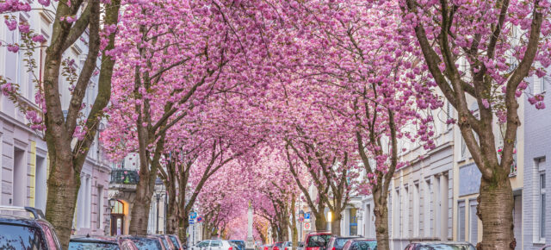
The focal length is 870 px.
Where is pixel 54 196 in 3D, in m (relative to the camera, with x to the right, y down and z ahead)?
(-2.97, 0.95, 11.74)

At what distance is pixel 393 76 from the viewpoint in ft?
71.8

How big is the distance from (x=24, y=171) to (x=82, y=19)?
1186cm

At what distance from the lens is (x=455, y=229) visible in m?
29.1

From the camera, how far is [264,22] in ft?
51.5

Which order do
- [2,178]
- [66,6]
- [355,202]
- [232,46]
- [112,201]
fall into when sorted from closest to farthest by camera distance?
[66,6], [232,46], [2,178], [112,201], [355,202]

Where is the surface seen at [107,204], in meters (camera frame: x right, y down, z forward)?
(-7.14, 3.38, 37.06)

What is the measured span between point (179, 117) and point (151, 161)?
4112 millimetres

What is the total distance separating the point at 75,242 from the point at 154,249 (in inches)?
194

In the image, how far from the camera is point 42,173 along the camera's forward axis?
25547mm

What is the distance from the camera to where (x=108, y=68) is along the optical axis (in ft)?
43.1

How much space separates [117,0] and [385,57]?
6.11 metres

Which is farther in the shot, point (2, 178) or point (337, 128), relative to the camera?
point (337, 128)

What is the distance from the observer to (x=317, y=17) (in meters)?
16.6

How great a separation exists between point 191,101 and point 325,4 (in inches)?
250

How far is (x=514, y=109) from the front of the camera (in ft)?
40.1

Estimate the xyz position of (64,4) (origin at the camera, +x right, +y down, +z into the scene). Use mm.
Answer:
(-2845, -1617, 11766)

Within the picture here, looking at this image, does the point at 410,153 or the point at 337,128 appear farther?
the point at 410,153

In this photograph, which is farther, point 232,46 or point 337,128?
point 337,128

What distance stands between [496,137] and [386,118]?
4175 mm

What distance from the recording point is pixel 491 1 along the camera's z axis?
43.8 ft

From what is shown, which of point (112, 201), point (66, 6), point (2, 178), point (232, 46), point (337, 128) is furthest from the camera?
point (112, 201)

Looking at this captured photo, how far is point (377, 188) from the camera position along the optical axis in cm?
2397
